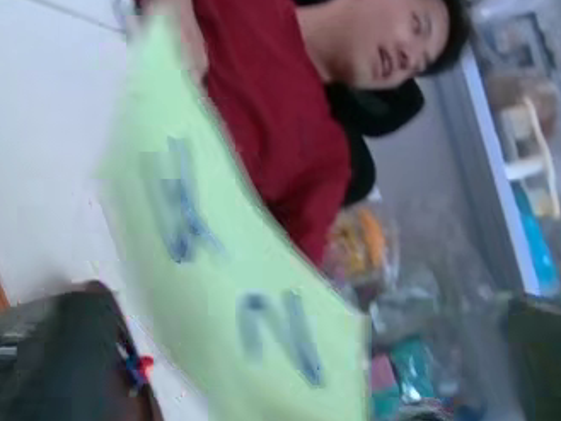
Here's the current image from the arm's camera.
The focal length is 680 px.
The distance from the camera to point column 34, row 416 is 6.2 cm.
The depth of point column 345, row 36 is 94.7 cm.
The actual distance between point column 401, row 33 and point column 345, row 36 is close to 7.7 cm.
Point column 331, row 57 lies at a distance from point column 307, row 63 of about 4.1 cm.
